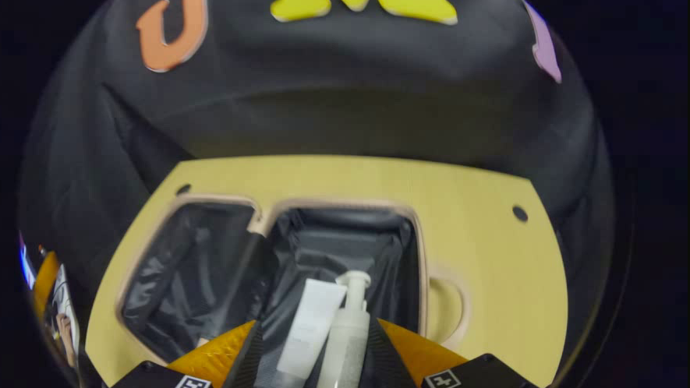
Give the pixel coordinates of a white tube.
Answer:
(305, 335)

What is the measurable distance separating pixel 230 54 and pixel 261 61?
6.7 cm

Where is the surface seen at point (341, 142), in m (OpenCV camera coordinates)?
(-0.004, -0.141, 0.599)

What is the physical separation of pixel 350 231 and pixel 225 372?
1.087 ft

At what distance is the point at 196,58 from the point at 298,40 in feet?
0.666

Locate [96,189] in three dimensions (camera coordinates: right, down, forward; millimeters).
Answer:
(-640, -54, 436)

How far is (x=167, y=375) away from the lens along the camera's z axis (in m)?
0.052

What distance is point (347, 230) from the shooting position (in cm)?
39.7

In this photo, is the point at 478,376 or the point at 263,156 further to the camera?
the point at 263,156

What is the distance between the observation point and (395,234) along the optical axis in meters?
0.383

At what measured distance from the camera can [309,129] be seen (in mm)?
571

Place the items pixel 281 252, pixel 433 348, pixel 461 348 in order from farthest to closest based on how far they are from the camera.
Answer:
pixel 281 252 > pixel 461 348 > pixel 433 348

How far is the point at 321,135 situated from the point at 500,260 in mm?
470

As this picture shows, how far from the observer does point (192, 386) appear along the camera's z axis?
0.167 ft

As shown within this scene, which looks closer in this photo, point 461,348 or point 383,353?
point 383,353

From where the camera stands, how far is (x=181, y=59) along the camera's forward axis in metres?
0.375

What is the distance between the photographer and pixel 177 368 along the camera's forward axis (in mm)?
64

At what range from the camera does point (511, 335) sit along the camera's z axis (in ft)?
0.837

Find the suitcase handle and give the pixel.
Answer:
(445, 313)

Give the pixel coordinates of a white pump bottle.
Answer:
(348,343)
